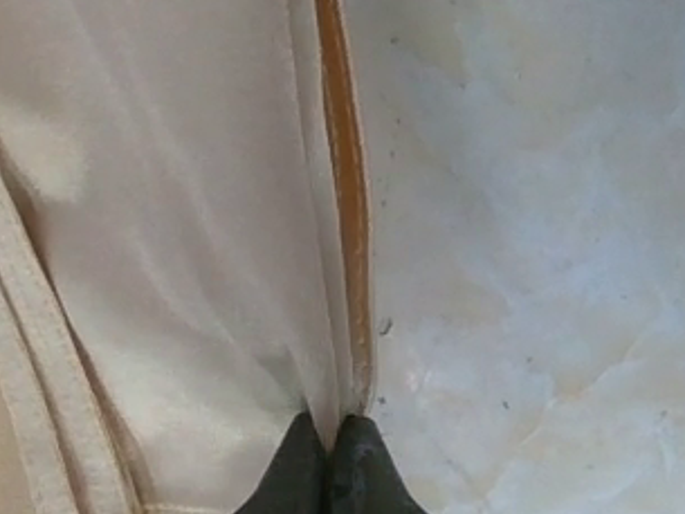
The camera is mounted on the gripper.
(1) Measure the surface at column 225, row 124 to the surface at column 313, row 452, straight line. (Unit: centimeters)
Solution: Around 7 cm, point to point.
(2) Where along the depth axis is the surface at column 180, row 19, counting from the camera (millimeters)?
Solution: Somewhere near 171 mm.
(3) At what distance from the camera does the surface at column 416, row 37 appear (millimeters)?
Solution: About 172 mm.
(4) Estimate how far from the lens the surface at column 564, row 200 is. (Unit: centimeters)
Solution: About 18 cm.
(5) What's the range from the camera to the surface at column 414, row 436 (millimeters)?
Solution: I'd say 198 mm.
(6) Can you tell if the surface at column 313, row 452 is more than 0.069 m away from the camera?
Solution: Yes
